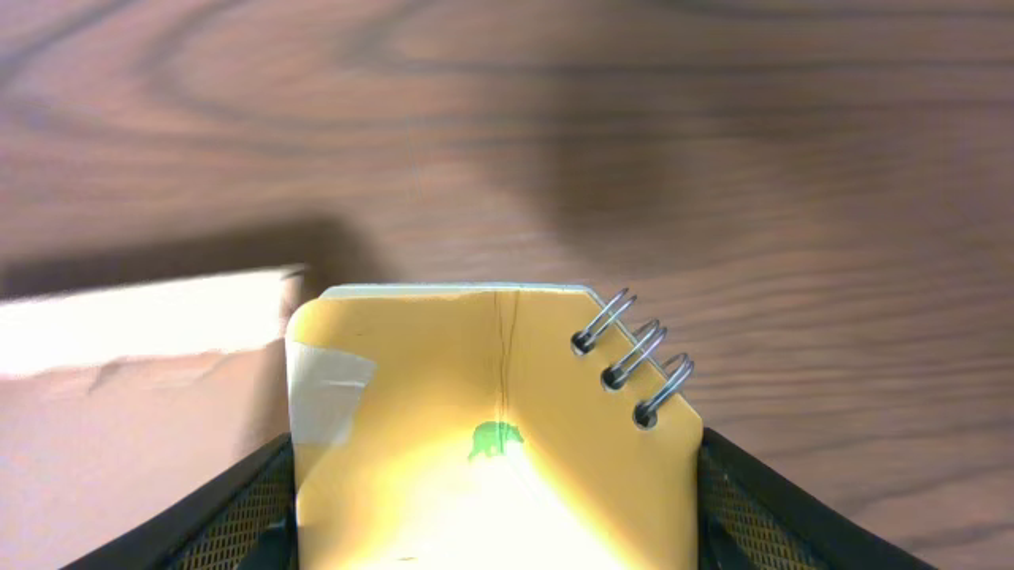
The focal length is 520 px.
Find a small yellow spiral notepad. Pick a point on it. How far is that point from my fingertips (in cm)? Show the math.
Where the fingertips would meet: pixel (501, 471), depth ≈ 9.5 cm
Small yellow spiral notepad: pixel (526, 505), depth ≈ 9.2 cm
Ahead = object depth - fingertip depth = 9.2 - 9.5 = -0.3 cm
Right of the fingertips ≈ 0.5 cm
Down from the fingertips ≈ 0.5 cm
Straight-line distance = √(ahead² + right² + down²) = √((-0.3)² + 0.5² + 0.5²) = 0.8 cm
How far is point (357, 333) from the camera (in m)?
0.09
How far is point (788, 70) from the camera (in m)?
0.21
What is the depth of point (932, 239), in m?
0.21
